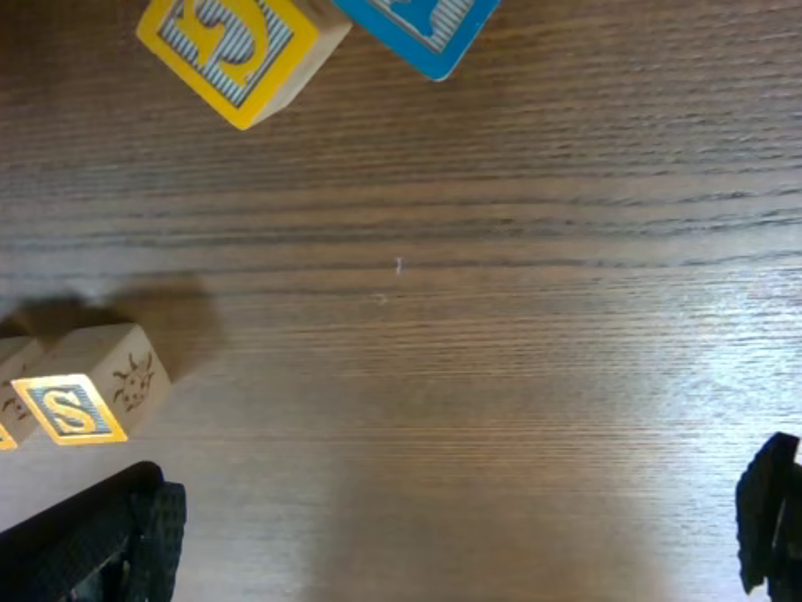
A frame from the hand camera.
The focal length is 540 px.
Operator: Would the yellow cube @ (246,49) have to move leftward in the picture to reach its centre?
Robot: no
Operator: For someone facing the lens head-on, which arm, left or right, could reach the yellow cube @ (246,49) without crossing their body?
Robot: right
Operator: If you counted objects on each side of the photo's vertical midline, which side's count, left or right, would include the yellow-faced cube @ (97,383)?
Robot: left
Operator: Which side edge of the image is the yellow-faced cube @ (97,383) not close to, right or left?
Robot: right
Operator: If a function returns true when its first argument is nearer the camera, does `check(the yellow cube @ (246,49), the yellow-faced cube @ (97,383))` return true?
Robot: yes
